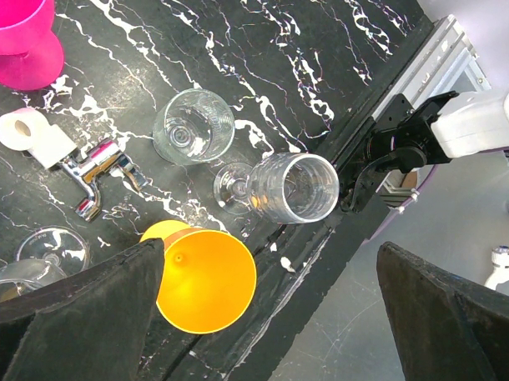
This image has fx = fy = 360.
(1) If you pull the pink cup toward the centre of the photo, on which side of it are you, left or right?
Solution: right
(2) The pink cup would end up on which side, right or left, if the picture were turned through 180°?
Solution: right
